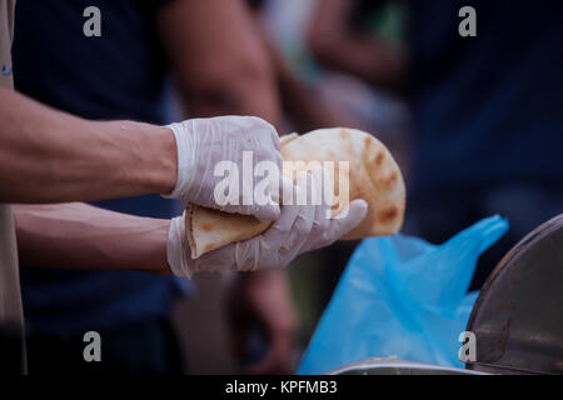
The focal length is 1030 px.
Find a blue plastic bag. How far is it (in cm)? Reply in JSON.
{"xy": [400, 301], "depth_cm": 100.1}
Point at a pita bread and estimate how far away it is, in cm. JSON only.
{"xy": [318, 148], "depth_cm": 92.6}
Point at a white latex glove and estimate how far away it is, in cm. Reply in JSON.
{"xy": [270, 241], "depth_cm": 91.1}
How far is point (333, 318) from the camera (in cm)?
101.9
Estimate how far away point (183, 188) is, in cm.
85.9
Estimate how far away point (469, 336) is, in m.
0.884
